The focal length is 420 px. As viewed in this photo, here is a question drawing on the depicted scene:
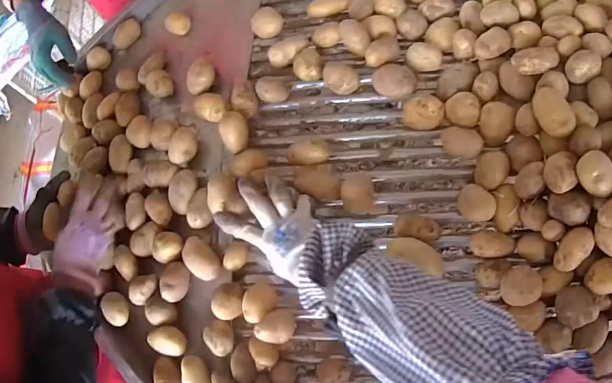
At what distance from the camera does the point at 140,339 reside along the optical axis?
0.570 meters

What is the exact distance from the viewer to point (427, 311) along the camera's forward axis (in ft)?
0.986

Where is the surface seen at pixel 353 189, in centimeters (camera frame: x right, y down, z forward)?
(6.0, -0.2, 53.7)

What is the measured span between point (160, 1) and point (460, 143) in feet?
2.176

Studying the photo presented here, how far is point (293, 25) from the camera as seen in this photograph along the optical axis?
682mm

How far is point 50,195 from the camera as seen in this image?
0.554 meters

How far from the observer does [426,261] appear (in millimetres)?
482

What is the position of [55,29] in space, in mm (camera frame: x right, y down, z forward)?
(-471, -276, 624)

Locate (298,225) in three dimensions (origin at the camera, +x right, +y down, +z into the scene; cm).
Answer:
(-1.0, 4.1, 51.1)

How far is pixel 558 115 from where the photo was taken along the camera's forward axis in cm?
42.1

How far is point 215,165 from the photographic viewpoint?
65.4 cm

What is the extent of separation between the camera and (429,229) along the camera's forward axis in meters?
0.513

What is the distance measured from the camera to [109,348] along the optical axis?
1.859ft
